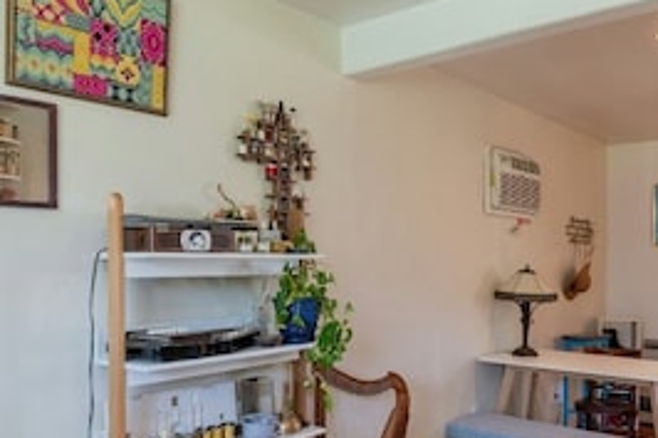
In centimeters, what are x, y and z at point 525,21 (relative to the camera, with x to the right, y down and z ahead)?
(75, -74, 241)

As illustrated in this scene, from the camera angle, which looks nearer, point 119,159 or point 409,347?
point 119,159

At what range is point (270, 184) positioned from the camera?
8.87ft

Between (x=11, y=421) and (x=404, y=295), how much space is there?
191 cm

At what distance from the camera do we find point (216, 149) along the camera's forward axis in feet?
8.37

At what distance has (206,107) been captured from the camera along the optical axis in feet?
8.31

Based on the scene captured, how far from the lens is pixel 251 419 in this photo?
2.39 m

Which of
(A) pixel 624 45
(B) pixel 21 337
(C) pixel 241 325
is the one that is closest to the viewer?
(B) pixel 21 337

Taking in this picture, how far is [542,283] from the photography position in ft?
14.1

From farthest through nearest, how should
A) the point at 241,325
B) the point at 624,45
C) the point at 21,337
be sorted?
the point at 624,45 > the point at 241,325 > the point at 21,337

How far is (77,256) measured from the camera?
215 cm

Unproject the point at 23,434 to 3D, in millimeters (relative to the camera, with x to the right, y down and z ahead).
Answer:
(-906, 658, 2001)

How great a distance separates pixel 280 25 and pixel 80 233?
48.1 inches

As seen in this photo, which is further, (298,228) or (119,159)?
(298,228)

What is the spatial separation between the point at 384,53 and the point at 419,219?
94cm

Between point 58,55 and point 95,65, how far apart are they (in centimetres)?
12

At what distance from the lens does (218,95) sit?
2.57 meters

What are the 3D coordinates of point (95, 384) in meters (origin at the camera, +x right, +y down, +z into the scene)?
(-0.75, 0.55, 2.16)

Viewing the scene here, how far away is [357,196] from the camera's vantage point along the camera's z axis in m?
3.09

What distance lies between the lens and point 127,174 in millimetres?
2290

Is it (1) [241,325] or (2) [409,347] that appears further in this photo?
(2) [409,347]

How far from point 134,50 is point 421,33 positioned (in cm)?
117

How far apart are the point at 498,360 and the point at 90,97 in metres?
2.66
